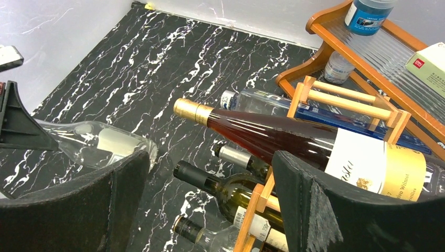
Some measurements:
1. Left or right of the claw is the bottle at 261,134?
Right.
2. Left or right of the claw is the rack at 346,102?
Right.
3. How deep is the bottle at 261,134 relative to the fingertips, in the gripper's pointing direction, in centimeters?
Around 9 cm.
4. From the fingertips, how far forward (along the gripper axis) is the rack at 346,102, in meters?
Around 0.12 m.
